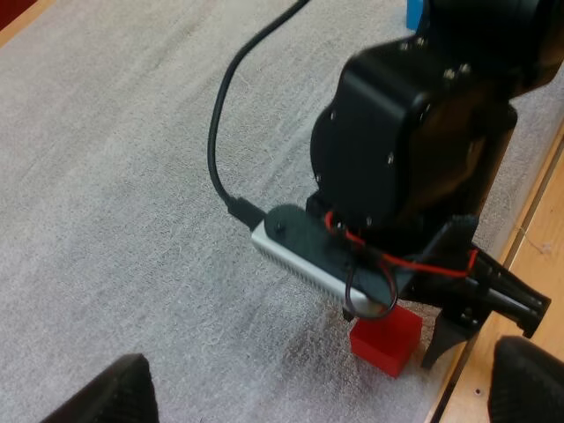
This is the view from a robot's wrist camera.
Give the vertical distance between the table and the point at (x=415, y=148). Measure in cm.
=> 24.7 centimetres.
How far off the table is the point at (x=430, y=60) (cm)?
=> 25.8 centimetres.
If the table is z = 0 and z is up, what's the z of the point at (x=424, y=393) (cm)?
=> 0.0 centimetres.
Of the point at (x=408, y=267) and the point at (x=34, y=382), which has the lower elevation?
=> The point at (x=34, y=382).
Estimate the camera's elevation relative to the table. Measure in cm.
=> 40.8 centimetres.
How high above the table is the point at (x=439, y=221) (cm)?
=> 17.8 centimetres.
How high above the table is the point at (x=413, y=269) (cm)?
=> 17.4 centimetres.
